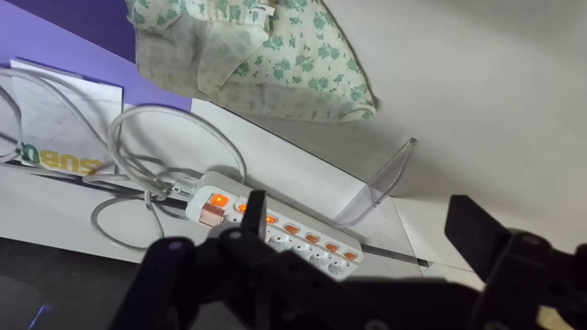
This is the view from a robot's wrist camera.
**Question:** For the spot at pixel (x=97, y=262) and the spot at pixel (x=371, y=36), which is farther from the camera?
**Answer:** The spot at pixel (x=97, y=262).

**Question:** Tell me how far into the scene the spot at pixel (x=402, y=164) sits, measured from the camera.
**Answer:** 49.7 cm.

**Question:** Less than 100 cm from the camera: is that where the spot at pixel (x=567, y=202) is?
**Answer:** Yes.

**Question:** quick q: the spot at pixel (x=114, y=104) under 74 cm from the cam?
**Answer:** Yes.

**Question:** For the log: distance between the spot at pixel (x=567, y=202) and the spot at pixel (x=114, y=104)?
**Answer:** 75.8 cm.

